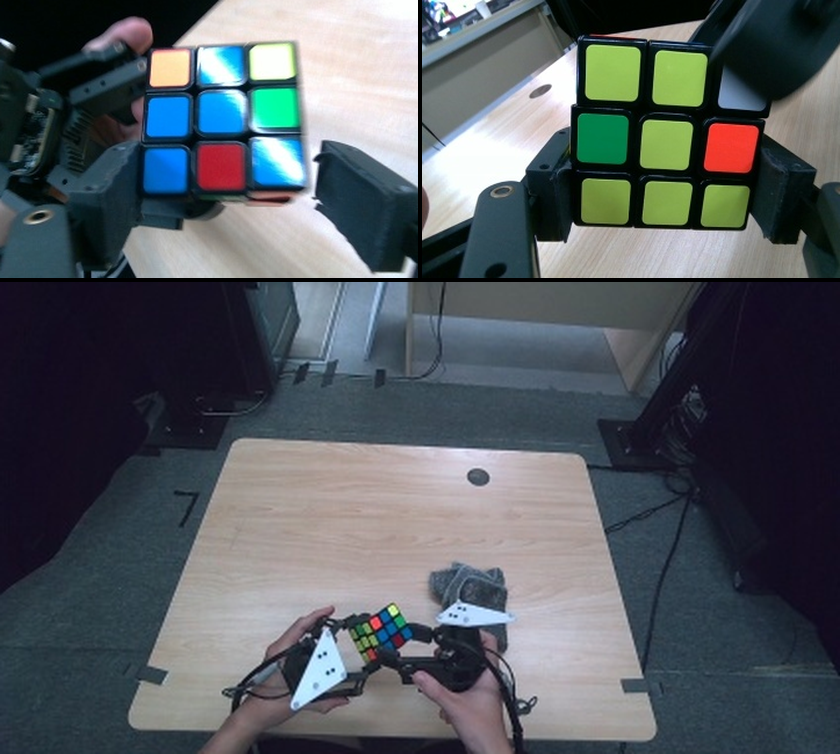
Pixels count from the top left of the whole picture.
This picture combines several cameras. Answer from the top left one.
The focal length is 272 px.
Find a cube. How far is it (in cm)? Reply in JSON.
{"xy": [225, 116], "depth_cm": 11.0}
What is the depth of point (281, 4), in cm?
38.6
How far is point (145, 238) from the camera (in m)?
0.255
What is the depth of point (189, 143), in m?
0.100
